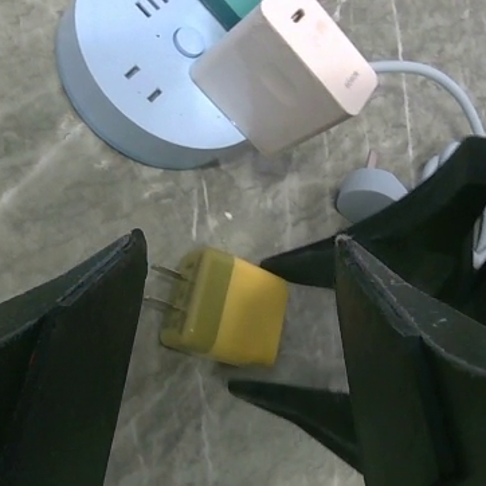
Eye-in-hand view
[request] What camera-frame translation would place the grey plug @ (371, 188) exactly where the round white power socket @ (134, 28) is (left/right, up/down, forward/back)?
[A] 11.0 cm to the left, 6.7 cm down and 5.4 cm back
[B] 11.0 cm to the right, 6.7 cm down and 5.4 cm back
[C] 11.0 cm to the left, 6.7 cm up and 5.4 cm back
[D] 11.0 cm to the right, 6.7 cm up and 5.4 cm back
[reply] C
[request] Pretend the robot grabs the yellow plug @ (227, 316) and brings it to the grey plug @ (371, 188). Does the gripper carry it left or right in the frame?
[A] left
[B] right
[reply] B
[request] Using the grey plug @ (371, 188) as the anchor, which vertical direction in the image is the yellow plug @ (227, 316)? Select up or down.
[A] up
[B] down
[reply] B
